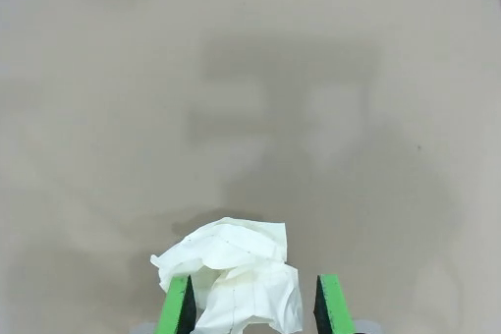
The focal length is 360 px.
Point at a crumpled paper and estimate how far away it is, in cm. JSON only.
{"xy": [237, 291], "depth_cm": 12.6}
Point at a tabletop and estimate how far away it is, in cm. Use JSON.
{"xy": [360, 99], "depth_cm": 15.3}
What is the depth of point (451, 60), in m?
0.15
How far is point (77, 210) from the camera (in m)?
0.17
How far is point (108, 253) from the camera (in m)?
0.17
